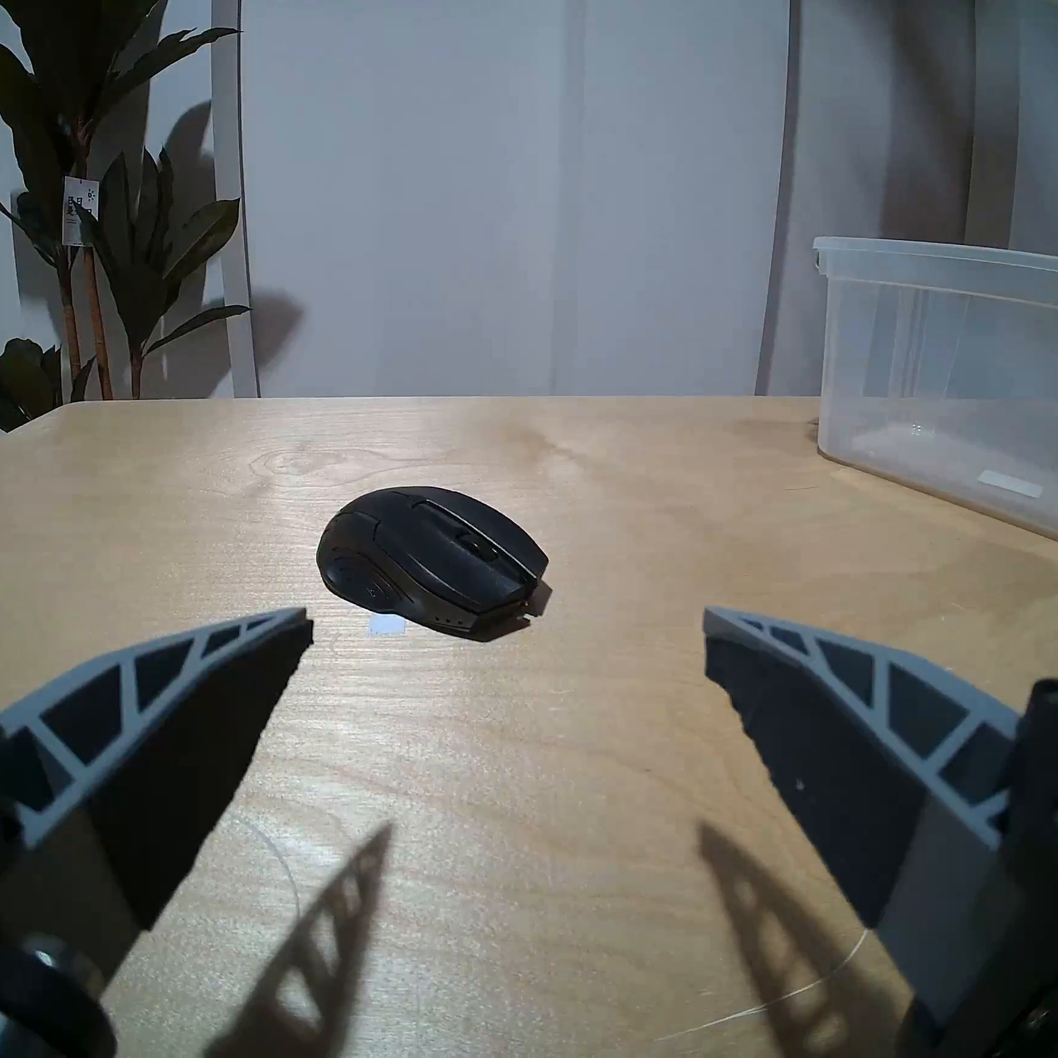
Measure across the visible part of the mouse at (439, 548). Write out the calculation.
Actual size: about 6.2 cm
Opposite edges: (417, 622), (457, 492)
Apparent size = sqrt((457 - 417)^2 + (622 - 492)^2) = 136 px
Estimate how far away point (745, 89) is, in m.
1.28
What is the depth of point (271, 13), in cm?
124.8
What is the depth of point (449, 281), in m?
1.50
